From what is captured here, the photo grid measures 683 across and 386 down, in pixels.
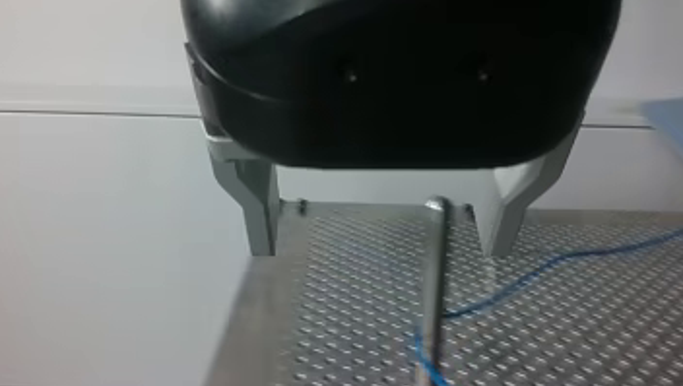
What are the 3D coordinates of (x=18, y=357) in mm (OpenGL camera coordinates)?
(-749, -383, -1355)

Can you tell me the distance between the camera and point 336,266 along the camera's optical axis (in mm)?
569

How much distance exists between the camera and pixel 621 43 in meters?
1.370

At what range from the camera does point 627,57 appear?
4.520ft

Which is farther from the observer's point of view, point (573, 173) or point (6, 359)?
point (6, 359)

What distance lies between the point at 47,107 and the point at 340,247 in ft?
2.728

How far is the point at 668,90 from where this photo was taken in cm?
139.5

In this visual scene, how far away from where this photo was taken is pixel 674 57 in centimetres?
137.2

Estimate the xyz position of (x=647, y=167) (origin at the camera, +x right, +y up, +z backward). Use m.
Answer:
(0.614, 0.050, -1.198)

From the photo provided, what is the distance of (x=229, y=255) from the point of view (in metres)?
1.264

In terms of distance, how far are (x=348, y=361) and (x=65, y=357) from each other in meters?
1.170

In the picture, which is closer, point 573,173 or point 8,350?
point 573,173

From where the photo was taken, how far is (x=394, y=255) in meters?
0.602

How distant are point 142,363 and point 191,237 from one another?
0.350 metres

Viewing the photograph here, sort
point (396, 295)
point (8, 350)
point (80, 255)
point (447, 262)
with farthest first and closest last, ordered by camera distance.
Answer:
point (8, 350)
point (80, 255)
point (396, 295)
point (447, 262)

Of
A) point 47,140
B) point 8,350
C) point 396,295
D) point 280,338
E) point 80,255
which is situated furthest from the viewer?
point 8,350

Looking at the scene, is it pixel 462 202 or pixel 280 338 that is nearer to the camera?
pixel 280 338

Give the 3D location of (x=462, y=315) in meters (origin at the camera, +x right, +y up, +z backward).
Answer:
(0.099, -0.100, -0.482)

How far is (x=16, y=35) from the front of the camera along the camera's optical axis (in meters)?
1.353

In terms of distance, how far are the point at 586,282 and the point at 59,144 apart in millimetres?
1035

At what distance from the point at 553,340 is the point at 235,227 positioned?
2.892 feet

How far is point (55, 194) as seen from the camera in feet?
4.012

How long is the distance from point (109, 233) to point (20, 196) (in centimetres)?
19.3
